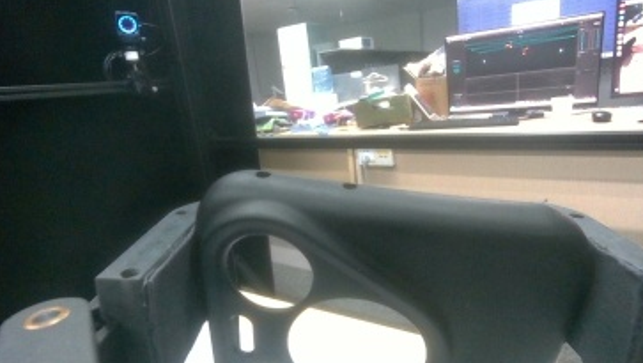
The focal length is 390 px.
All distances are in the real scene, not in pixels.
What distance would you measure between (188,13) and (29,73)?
0.546 m

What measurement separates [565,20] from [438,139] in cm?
89.4

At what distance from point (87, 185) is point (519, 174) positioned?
1.545m

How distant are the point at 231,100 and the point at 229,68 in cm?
11.4

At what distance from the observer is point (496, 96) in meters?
1.737

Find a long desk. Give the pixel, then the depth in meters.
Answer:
(493, 135), 1.115 meters

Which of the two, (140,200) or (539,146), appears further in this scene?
(140,200)

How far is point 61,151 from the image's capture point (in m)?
1.248

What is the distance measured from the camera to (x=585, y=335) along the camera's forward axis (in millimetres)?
78

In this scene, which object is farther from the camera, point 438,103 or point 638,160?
point 438,103

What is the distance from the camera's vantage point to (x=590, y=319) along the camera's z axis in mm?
76

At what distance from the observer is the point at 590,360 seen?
2.99 inches

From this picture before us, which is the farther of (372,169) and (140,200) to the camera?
(372,169)

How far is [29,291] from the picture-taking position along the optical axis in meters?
1.178

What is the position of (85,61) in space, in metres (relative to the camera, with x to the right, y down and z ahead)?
(-0.773, -0.395, 1.302)

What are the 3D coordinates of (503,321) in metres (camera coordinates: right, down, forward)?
(0.038, 0.029, 0.078)

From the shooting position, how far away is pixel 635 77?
144.4 cm

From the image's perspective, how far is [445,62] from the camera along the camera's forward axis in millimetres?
1795
